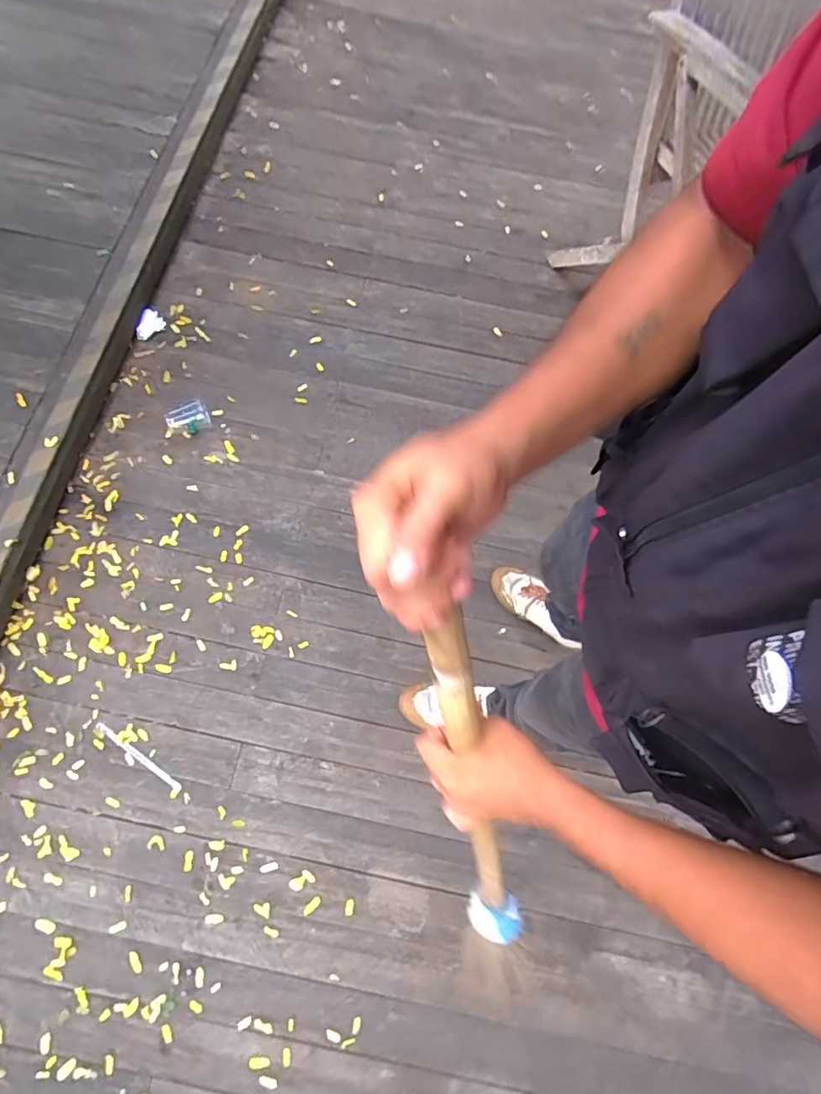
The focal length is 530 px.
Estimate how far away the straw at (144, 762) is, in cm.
116.4
